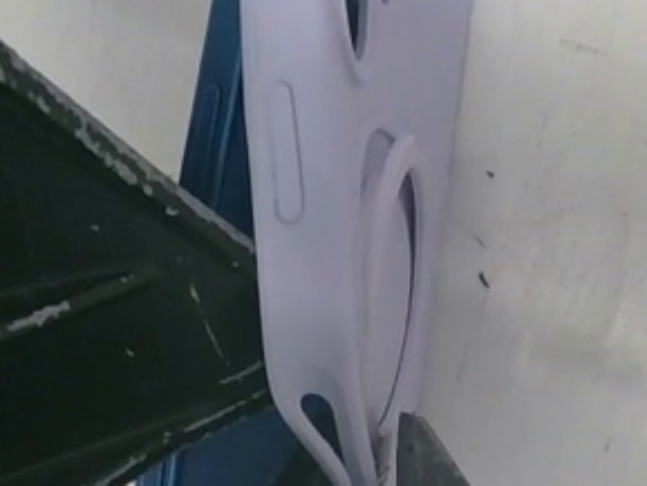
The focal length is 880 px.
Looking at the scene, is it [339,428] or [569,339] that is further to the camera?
[569,339]

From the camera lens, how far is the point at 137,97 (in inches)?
8.38

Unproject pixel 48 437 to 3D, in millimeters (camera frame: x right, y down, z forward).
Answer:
(-32, 23, 101)

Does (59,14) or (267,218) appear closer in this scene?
(267,218)

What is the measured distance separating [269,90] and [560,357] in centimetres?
9.0

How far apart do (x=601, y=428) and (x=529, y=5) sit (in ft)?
0.286

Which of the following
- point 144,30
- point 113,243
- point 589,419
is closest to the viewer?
point 113,243

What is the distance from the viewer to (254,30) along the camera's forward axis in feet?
0.375

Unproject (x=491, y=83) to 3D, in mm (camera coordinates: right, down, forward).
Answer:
(35, -33, 183)

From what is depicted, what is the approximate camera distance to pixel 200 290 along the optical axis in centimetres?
11.8

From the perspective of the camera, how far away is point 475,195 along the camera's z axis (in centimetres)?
18.2

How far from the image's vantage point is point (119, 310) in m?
0.107

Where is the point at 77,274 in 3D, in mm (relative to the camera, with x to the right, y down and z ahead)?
(-28, 4, 101)

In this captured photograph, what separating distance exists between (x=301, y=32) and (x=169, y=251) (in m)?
0.032

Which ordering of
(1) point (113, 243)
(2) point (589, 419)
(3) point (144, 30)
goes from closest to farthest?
(1) point (113, 243), (2) point (589, 419), (3) point (144, 30)

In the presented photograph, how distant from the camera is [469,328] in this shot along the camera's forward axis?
18.0 cm

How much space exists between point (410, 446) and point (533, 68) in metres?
0.091

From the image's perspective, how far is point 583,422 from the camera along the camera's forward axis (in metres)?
0.170

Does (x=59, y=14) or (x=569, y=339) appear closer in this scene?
(x=569, y=339)

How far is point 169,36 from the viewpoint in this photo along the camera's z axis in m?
0.211

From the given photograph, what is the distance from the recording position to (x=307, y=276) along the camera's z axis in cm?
11.6
